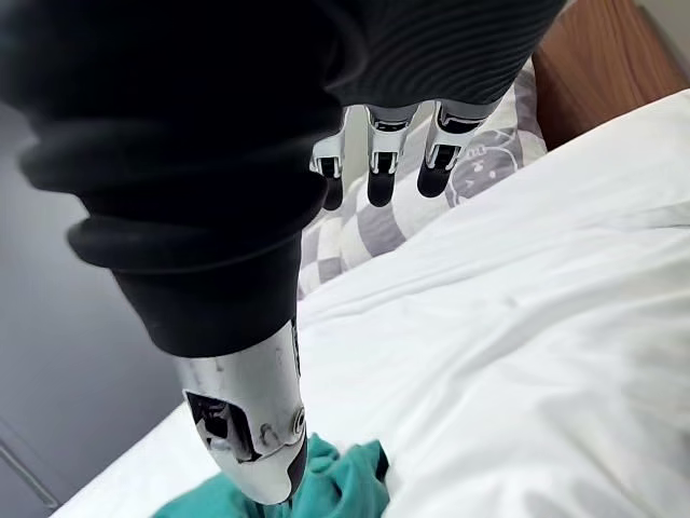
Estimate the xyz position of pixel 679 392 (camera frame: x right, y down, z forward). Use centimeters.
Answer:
(19.2, 6.8, 17.8)

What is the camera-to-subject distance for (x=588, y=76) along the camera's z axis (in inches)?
23.34

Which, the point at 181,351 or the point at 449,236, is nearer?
the point at 181,351

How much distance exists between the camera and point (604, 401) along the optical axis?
0.584 ft

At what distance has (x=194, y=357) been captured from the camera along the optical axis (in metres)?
0.062

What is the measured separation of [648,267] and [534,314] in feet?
0.303

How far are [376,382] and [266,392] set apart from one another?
319 mm

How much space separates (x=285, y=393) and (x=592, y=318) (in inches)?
9.47

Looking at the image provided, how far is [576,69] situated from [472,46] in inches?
29.57

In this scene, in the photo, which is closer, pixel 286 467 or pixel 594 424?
pixel 286 467

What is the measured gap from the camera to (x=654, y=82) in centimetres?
54.8

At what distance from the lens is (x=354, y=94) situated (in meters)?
0.071

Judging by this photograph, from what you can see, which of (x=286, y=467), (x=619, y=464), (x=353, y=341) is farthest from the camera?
(x=353, y=341)

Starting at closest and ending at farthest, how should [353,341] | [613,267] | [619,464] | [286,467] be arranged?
[286,467] → [619,464] → [613,267] → [353,341]

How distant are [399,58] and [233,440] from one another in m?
0.086

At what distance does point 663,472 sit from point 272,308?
21.2 cm

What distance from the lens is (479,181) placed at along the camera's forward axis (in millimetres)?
605

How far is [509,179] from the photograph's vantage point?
49.7 centimetres

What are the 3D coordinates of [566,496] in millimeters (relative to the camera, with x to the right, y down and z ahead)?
(105, 103, 148)

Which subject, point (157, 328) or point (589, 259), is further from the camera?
point (589, 259)

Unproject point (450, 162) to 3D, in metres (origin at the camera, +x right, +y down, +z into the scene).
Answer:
(0.056, -0.055, 0.163)

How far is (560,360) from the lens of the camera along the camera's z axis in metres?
0.208

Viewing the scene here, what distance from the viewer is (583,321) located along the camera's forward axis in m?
0.225
